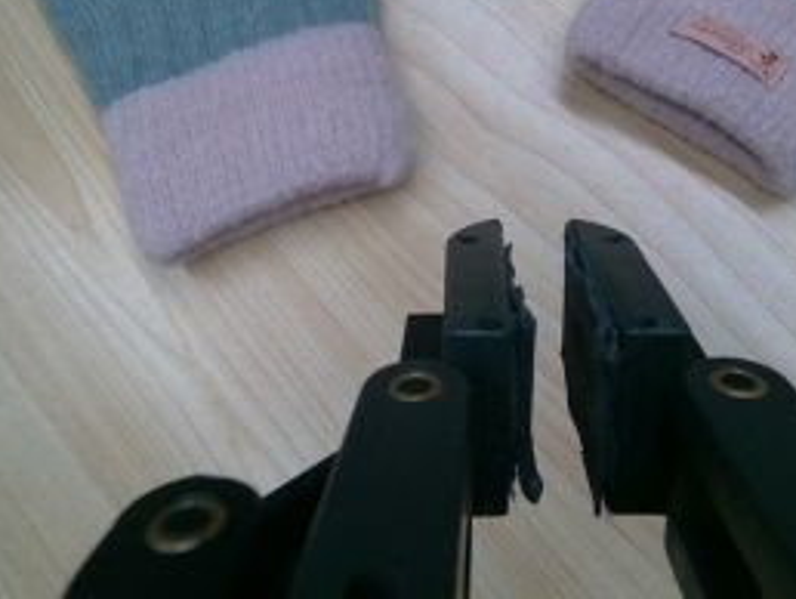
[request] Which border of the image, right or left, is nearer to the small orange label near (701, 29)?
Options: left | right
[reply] right
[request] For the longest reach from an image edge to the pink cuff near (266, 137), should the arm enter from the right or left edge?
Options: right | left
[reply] right
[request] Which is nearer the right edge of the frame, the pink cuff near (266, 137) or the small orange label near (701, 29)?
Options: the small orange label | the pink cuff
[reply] the small orange label
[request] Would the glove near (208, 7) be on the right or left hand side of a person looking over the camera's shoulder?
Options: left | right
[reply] left
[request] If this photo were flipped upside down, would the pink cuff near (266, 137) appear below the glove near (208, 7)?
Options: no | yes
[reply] no
